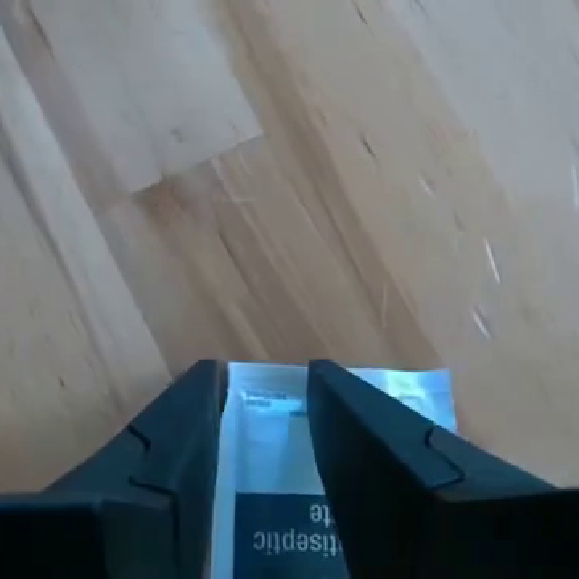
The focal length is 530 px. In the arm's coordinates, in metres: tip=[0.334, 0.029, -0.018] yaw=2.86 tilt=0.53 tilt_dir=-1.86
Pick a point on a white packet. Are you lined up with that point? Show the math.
White packet: pixel (272, 533)
Where the gripper would land: (270, 380)
Gap right in the image: about 0.000 m
Gap up in the image: about -0.029 m
Image right, in the arm's axes = (cos(yaw), sin(yaw)) = (cos(2.86), sin(2.86)) = (-0.961, 0.278)
Image up, in the arm's axes = (-sin(yaw), cos(yaw)) = (-0.278, -0.961)
Move = gap right * image right + gap up * image up = 0.000 * (-0.961, 0.278) + (-0.029) * (-0.278, -0.961) = (0.008, 0.028) m
Goal = tip + move = (0.334, 0.029) + (0.008, 0.028) = (0.342, 0.057) m
Length of the move = sqrt(0.008^2 + 0.028^2) = 0.029 m
Lined up (within 0.02 m)? 0.029 >= 0.02, so no
